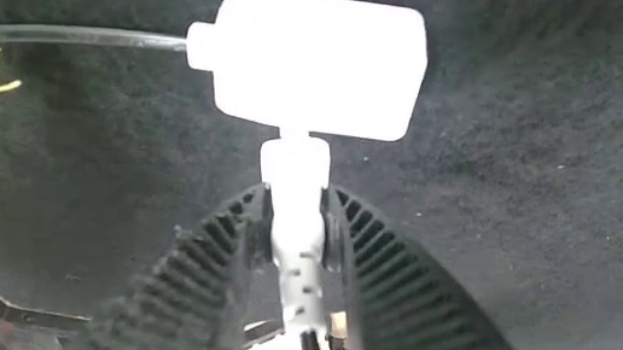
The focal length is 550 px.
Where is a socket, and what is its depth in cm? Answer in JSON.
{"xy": [316, 64], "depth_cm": 12.7}
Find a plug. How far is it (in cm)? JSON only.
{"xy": [296, 199], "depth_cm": 12.8}
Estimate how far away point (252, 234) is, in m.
0.118
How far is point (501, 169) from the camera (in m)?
0.172
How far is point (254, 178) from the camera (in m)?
0.178
